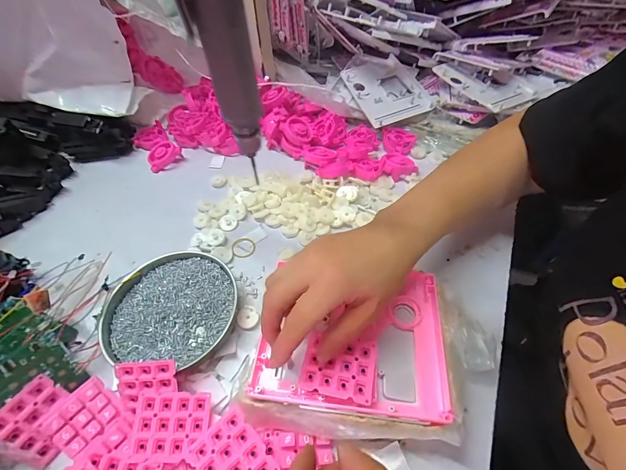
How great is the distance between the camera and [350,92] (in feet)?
1.787

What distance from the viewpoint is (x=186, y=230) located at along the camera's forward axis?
0.416m

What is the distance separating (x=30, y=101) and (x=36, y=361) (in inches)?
16.68

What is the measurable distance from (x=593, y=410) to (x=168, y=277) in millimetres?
378

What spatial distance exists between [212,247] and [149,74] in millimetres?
475

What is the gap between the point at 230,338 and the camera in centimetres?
32.5

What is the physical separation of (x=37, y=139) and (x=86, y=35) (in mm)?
179

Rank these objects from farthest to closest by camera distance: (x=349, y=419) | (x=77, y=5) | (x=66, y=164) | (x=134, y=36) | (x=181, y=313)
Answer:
(x=134, y=36)
(x=66, y=164)
(x=77, y=5)
(x=181, y=313)
(x=349, y=419)

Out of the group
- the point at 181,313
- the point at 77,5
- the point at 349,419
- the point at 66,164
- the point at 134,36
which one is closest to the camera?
the point at 349,419

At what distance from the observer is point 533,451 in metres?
0.414

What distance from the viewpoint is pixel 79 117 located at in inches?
18.74

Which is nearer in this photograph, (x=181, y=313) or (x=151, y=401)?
(x=151, y=401)

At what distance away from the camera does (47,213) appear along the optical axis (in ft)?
1.454

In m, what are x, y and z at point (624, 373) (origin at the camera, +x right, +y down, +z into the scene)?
(0.174, 0.077, 0.173)

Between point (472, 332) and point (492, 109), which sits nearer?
point (472, 332)

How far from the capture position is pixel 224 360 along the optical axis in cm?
31.3

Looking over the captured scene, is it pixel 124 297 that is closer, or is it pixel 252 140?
pixel 252 140

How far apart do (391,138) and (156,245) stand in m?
0.384

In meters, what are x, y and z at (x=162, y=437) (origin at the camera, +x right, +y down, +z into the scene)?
(-0.124, 0.167, 0.256)

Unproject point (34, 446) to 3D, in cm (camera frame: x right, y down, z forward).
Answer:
(-22.7, 17.2, 25.4)

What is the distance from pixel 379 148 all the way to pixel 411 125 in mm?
67

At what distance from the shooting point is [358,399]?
24.7cm

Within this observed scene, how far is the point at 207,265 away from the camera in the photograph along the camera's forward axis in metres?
0.358
